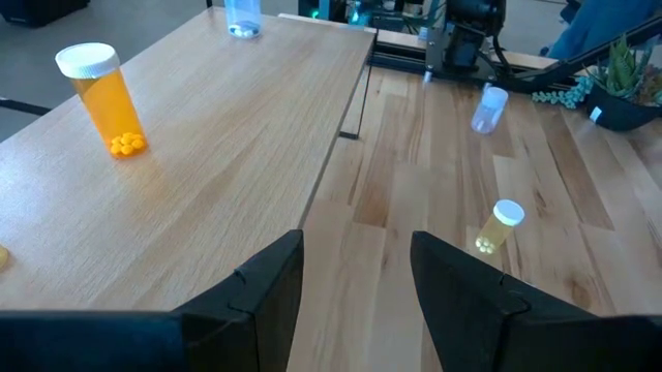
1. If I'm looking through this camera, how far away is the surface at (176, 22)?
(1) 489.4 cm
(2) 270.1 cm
(2) 270.1 cm
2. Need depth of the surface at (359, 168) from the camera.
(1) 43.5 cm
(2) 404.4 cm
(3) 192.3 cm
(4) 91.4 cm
(1) 43.5 cm
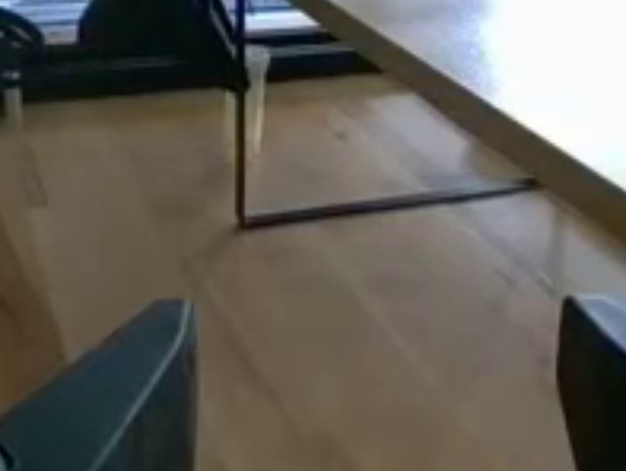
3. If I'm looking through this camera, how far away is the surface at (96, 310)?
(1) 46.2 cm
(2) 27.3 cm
(1) 46.2 cm
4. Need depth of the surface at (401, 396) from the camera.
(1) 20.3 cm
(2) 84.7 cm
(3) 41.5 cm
(3) 41.5 cm
